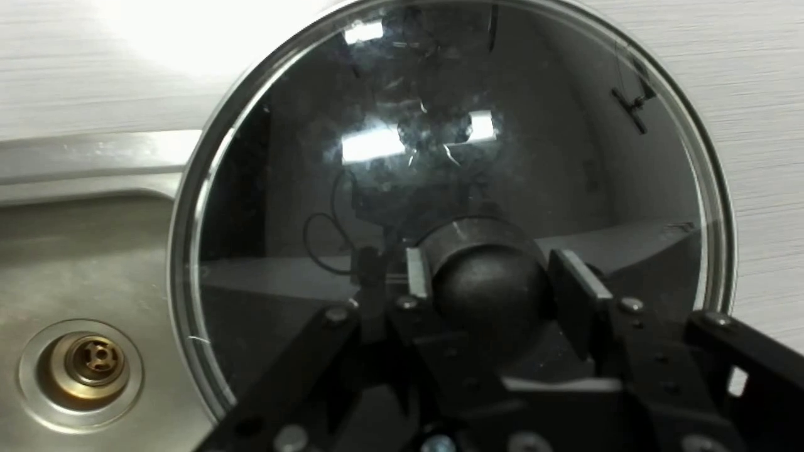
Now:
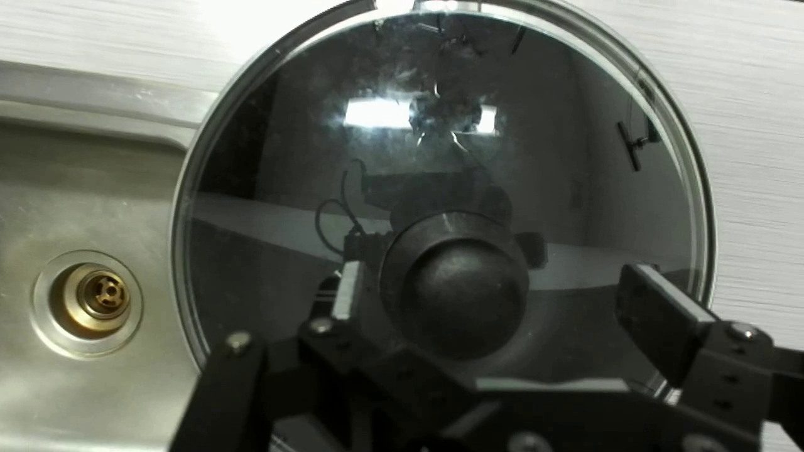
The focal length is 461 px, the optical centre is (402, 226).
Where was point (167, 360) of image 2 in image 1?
[181, 409]
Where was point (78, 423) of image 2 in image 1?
out of view
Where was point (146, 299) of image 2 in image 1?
[143, 354]
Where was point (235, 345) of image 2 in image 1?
on the gripper
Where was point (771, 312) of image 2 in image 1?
[755, 221]
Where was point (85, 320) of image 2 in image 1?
[81, 391]
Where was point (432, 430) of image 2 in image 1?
on the gripper
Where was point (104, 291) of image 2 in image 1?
[94, 356]
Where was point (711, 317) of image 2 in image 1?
moved
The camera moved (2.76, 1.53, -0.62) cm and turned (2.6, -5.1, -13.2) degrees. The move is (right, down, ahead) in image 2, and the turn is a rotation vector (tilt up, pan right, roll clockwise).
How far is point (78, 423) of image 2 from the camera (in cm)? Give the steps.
Same point in image 1: out of view, so can't triangulate
Depth by eye: about 49.3 cm
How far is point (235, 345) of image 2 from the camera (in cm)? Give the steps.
Same point in image 1: it moves with the camera, so can't triangulate
Depth by eye: about 10.3 cm
